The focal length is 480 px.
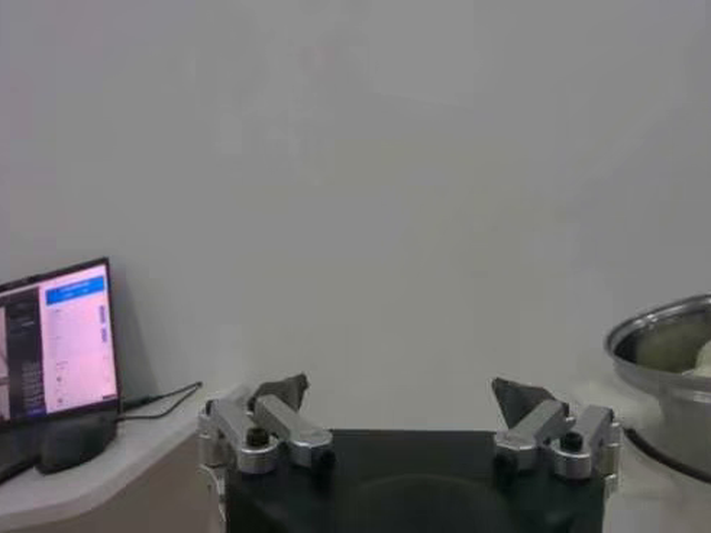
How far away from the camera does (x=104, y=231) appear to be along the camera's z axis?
33.12 inches

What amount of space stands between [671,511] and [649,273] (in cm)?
38.7

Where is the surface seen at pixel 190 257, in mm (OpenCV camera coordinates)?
(-273, -15, 806)

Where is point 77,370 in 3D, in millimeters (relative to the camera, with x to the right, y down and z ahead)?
(-452, 169, 796)

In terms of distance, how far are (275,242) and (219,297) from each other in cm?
13.5

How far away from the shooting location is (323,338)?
0.760 meters

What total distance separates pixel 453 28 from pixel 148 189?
551mm

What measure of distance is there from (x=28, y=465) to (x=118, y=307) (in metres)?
0.303

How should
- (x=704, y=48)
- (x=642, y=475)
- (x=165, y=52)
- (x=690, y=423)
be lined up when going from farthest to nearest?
(x=165, y=52), (x=704, y=48), (x=642, y=475), (x=690, y=423)

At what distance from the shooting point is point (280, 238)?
0.767 metres

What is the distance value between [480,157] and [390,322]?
0.280 m

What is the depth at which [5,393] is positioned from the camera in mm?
832

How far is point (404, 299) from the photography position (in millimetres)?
726

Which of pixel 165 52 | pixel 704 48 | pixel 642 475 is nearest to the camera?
pixel 642 475

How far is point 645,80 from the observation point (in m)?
0.626

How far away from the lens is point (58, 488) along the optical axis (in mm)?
495

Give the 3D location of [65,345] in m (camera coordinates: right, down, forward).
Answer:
(-0.478, 0.131, 0.810)

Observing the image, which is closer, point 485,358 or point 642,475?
point 642,475

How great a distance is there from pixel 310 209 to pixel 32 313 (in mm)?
518

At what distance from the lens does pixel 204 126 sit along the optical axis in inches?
30.92

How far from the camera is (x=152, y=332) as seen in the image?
32.75 inches

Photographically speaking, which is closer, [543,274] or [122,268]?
[543,274]

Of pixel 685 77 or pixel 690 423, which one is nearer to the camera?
pixel 690 423
